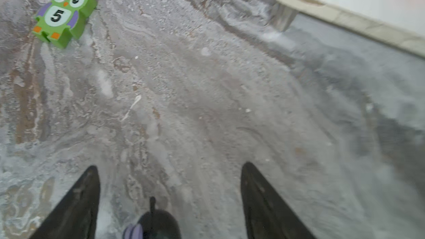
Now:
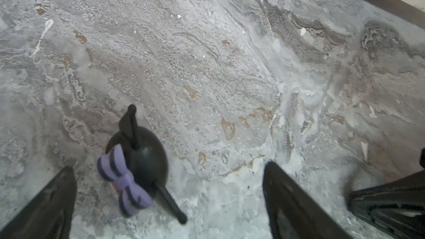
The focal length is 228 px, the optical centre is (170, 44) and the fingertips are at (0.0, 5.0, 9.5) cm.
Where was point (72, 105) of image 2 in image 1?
[136, 168]
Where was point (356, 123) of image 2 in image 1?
out of view
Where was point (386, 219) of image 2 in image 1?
out of view
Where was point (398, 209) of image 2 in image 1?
out of view
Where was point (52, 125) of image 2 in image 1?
[120, 178]
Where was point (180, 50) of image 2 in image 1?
[241, 146]
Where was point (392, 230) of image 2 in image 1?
out of view
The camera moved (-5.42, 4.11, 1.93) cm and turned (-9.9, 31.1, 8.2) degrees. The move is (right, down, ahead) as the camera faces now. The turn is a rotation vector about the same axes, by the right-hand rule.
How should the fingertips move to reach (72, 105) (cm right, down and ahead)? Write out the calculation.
In image 1: (136, 168)
Lens distortion: small
Without the rotation = (136, 168) rotated by (9.9, -31.1, -8.2) degrees = (14, 156)
Shift in x = 14 - 72 = -58 px
Pixels from centre = 14 - 170 = -156 px
Depth = (focal length * move right - pixels from centre * move ahead) / shift = (228 * (-5.42) - (-156) * 1.93) / (-58) = (-1235.76 - (-301.08)) / (-58) = -934.68 / (-58) = 16.1 cm
Right of the camera ~ -7.0 cm
Down from the camera ~ 4.1 cm
From the fingertips = (right, down, depth) - fingertips = (-7.0, 4.1, 16.1) - (0.0, 5.0, 9.5) = (-7.0, -0.9, 6.6) cm
Would the fingertips close on that exact spot? no
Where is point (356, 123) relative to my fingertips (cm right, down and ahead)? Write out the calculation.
In image 1: out of view, so can't triangulate
Depth ~ 24.5 cm
Right of the camera ~ 20.1 cm
Down from the camera ~ 7.9 cm
From the fingertips = (right, down, depth) - fingertips = (20.1, 7.9, 24.5) - (0.0, 5.0, 9.5) = (20.1, 2.9, 15.0) cm
Would the fingertips close on that exact spot? no
